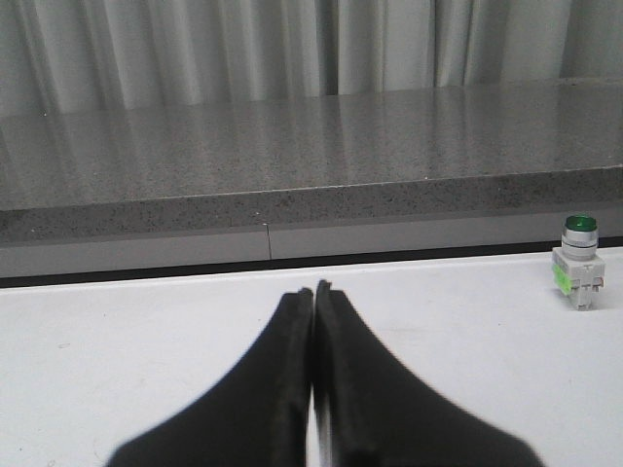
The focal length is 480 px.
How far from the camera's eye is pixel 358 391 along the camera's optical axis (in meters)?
0.07

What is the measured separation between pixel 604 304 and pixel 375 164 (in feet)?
0.88

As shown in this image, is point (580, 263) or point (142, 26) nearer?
point (580, 263)

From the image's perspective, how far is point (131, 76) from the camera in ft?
3.60

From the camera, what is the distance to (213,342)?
428 mm

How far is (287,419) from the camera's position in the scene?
2.67 inches

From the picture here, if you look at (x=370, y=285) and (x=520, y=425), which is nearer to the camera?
(x=520, y=425)

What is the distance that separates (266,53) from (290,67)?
0.07 m

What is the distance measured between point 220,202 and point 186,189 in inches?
1.98

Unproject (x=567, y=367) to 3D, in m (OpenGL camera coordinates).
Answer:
(0.194, -0.119, -0.368)

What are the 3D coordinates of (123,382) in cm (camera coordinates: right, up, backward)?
(-15.3, -13.8, -38.9)

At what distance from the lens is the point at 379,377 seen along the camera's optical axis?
3.12 inches

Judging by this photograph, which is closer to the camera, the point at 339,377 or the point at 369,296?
the point at 339,377

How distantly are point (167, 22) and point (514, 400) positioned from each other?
1.03 m

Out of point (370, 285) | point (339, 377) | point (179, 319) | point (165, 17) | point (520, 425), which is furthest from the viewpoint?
point (165, 17)

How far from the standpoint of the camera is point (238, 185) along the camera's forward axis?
0.53 metres

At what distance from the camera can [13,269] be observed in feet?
1.78

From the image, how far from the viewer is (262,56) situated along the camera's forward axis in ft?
3.58

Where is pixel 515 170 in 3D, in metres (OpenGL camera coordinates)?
(0.213, 0.043, -0.504)

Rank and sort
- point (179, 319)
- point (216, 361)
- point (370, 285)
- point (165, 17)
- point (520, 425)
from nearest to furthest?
point (520, 425) < point (216, 361) < point (179, 319) < point (370, 285) < point (165, 17)

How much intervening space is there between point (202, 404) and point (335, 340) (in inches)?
1.22

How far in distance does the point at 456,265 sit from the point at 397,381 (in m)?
0.47

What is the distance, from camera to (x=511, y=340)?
0.40 metres
